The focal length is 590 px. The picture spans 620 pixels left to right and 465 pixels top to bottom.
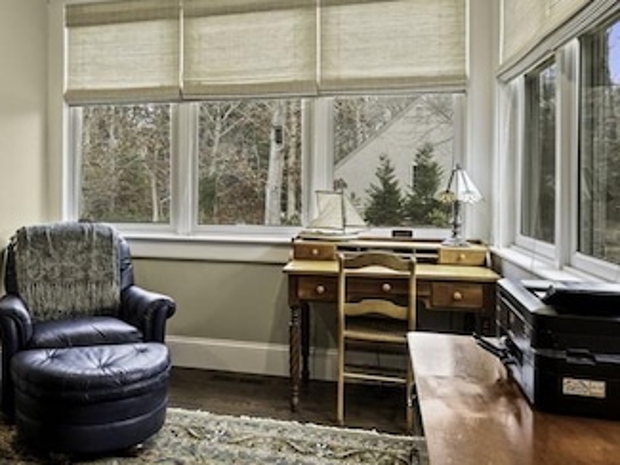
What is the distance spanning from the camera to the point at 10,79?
344 cm

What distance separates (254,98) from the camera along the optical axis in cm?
374

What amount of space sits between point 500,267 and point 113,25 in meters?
2.84

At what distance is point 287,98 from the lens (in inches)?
146

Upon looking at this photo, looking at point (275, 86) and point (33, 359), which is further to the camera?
point (275, 86)

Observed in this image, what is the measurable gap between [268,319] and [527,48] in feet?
6.88

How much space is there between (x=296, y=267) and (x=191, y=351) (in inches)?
43.3

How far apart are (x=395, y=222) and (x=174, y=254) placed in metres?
1.42

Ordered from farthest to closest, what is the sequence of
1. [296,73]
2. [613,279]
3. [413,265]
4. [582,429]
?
[296,73] > [413,265] > [613,279] > [582,429]

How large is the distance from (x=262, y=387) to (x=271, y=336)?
0.35 m

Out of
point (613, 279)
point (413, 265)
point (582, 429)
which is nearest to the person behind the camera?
point (582, 429)

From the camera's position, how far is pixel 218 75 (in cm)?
374

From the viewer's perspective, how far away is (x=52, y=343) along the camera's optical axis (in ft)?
9.17

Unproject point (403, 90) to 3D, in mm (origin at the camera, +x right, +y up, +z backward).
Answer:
(538, 855, -3641)

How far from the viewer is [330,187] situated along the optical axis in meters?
3.81

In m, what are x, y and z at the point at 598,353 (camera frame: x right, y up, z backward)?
(0.59, -0.25, -1.38)

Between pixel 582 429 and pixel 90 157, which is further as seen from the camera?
pixel 90 157

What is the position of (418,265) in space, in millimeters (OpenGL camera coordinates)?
(561, -171, -3359)

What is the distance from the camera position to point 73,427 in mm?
2401

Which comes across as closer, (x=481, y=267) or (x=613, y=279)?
(x=613, y=279)

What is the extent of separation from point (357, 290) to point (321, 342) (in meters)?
0.66

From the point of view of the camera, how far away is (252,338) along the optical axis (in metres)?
3.83

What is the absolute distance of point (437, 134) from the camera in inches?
148
